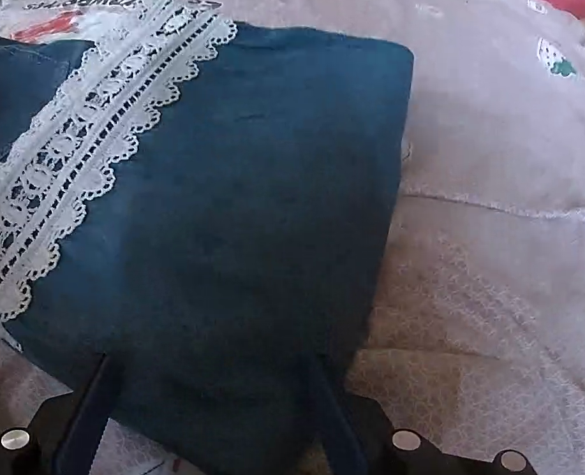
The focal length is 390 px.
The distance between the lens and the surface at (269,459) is 99 millimeters.
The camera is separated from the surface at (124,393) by 102 millimeters.
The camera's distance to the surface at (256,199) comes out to 139 millimeters.
